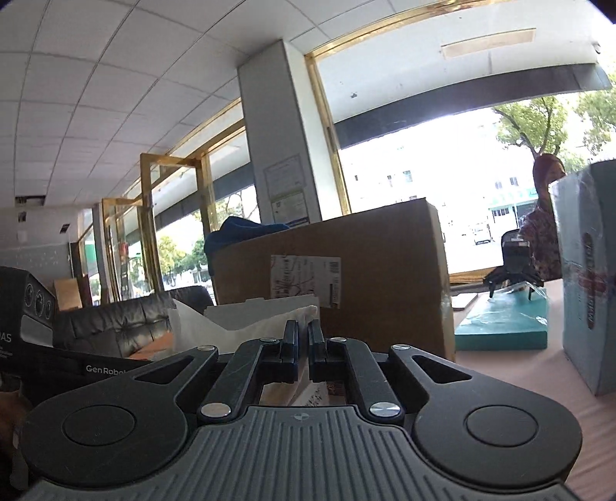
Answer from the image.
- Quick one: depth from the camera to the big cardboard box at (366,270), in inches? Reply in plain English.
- In camera coordinates, the big cardboard box at (366,270) has a depth of 15.6 inches.
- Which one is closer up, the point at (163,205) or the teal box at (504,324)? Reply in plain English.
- The point at (163,205) and the teal box at (504,324) differ in depth, and the closer of them is the teal box at (504,324).
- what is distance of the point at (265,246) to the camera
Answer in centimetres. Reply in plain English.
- The estimated depth of the point at (265,246) from the camera is 49.1 centimetres.
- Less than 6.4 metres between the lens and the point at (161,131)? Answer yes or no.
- yes
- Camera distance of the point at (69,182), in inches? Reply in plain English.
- The camera sees the point at (69,182) at a depth of 118.1 inches.
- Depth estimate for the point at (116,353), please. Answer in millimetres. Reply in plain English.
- The camera is separated from the point at (116,353) by 1569 millimetres.
